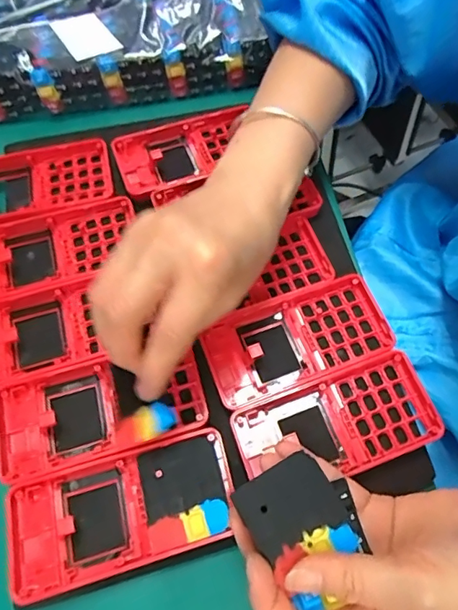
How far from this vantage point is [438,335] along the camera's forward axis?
37.6 centimetres

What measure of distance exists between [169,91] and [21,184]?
154 mm

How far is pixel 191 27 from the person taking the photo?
448 mm

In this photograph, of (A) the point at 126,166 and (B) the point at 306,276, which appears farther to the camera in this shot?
(A) the point at 126,166

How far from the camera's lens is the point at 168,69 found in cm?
44.4

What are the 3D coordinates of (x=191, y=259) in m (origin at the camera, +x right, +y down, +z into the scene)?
(-0.017, -0.022, 0.244)

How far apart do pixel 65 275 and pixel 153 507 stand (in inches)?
6.80

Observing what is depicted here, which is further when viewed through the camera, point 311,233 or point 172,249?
point 311,233

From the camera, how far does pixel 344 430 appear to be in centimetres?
30.3

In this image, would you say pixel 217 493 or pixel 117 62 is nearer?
pixel 217 493

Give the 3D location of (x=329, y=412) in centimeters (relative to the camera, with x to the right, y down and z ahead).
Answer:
(6.6, 6.9, 31.0)

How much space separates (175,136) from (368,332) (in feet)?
0.771

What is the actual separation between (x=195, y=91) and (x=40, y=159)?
0.503 feet

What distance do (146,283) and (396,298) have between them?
23.3 cm

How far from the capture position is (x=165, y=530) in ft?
0.930

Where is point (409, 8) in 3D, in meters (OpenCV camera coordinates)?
(0.122, -0.199, 0.314)

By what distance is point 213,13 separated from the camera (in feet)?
1.459

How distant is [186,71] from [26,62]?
13.2 cm

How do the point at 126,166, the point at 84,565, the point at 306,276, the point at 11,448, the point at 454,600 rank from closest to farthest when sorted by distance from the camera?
the point at 454,600, the point at 84,565, the point at 11,448, the point at 306,276, the point at 126,166

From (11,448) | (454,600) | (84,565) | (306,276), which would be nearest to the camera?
(454,600)

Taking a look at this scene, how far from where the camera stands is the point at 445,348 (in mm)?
372

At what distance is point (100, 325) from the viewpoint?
0.267 metres

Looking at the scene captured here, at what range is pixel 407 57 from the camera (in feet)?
1.111
